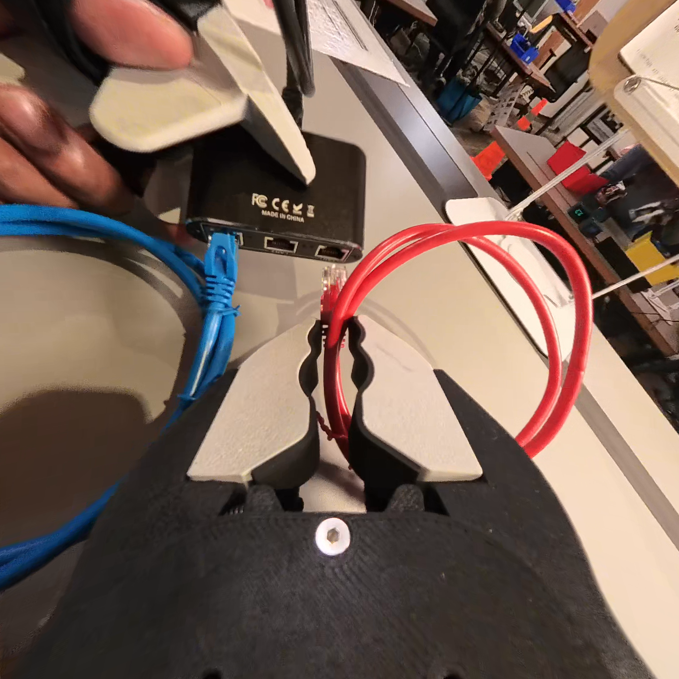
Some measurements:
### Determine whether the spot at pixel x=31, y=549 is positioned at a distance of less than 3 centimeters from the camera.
no

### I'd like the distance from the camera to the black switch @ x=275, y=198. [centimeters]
12.0

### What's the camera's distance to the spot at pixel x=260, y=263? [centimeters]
19.0

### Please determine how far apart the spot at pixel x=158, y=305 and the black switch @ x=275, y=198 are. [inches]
3.3

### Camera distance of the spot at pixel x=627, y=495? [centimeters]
27.1

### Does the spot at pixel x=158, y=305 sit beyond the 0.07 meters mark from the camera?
yes

